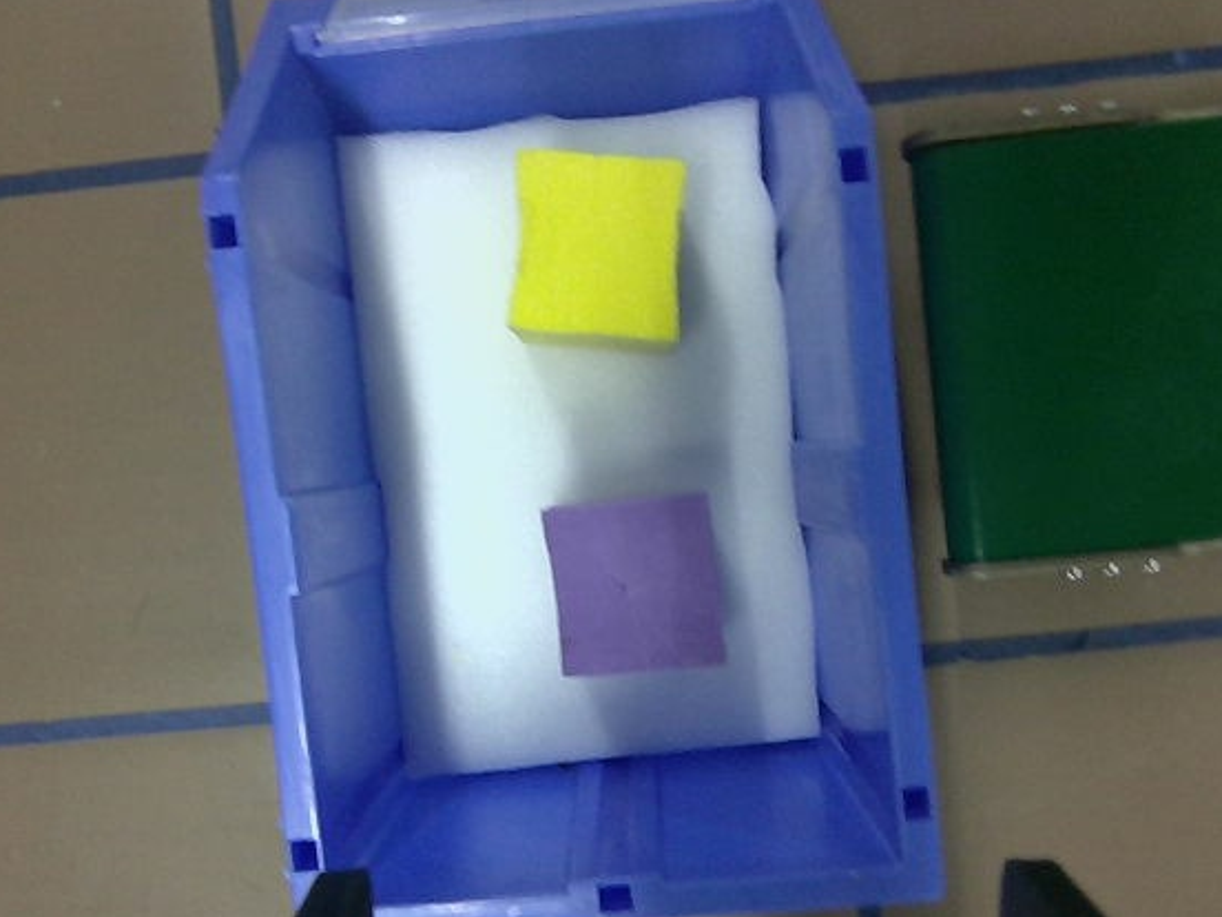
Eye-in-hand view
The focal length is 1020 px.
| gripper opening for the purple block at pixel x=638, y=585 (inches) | 2 |
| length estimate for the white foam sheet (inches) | 10 |
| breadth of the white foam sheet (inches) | 7 |
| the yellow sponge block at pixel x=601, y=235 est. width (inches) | 2 |
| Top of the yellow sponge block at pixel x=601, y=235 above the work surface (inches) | 4 |
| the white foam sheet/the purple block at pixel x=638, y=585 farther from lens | white foam sheet |
